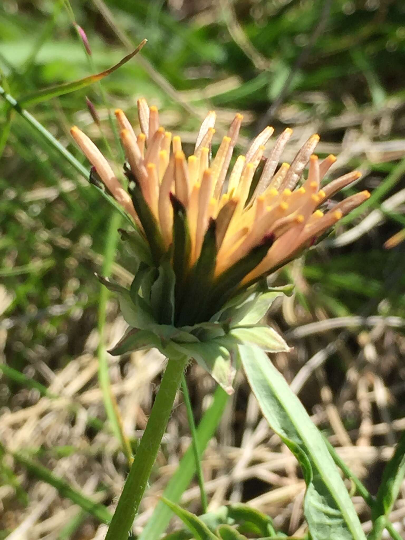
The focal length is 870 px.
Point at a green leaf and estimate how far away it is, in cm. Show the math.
Location: (74, 83)
Edges: (20, 106), (145, 41)
Size in the image = sqrt((145 - 20)^2 + (106 - 41)^2) = 141 px
Actual size: about 1.4 cm
Distance from the camera = focal length * actual size / size in the image = 870 * 1.4 / 141 = 8.6 cm
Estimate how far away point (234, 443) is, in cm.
12.6
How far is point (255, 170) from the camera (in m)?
0.077
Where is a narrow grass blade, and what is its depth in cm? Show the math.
Location: (102, 350)
Edges: (113, 214), (128, 463)
Size in the image = sqrt((128 - 113)^2 + (463 - 214)^2) = 249 px
Actual size: about 2.8 cm
Distance from the camera = focal length * actual size / size in the image = 870 * 2.8 / 249 = 9.8 cm
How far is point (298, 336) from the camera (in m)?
0.130
